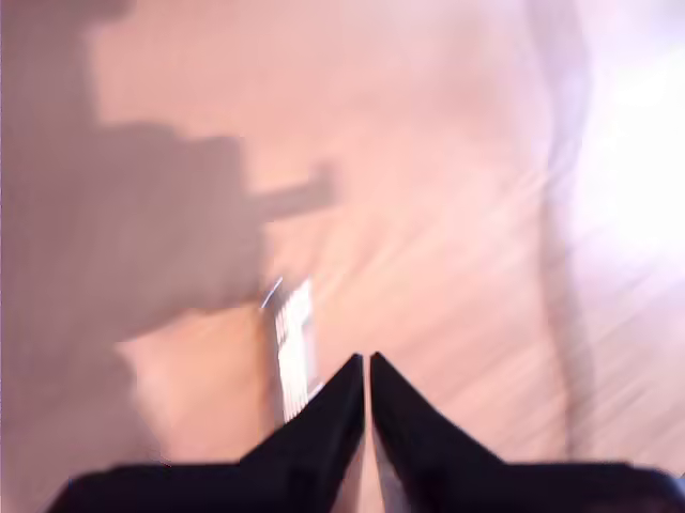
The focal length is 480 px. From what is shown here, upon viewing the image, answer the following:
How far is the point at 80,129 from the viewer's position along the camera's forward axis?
6.88 inches

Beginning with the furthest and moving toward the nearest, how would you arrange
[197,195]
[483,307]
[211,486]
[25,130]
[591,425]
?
[591,425] → [483,307] → [197,195] → [25,130] → [211,486]

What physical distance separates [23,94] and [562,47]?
262mm

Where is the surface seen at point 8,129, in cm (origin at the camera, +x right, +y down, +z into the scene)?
(-11.8, -4.7, 16.5)

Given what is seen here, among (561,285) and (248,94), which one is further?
(561,285)

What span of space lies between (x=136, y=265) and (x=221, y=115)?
68 millimetres

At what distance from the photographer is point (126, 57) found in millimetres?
179

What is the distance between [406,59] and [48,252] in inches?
6.80

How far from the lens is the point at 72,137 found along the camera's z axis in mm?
174

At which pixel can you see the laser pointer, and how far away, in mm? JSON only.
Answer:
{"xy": [291, 346], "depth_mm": 221}

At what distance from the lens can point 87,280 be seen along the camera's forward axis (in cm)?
18.1

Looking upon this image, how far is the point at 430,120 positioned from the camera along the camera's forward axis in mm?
240

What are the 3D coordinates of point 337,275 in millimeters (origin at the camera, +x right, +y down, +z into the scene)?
(-8, 4, 228)

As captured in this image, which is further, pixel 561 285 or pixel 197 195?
pixel 561 285

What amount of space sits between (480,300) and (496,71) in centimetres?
12.3

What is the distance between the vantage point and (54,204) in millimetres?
174

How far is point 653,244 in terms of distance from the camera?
1.096 ft

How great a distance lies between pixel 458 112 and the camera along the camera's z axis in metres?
0.247
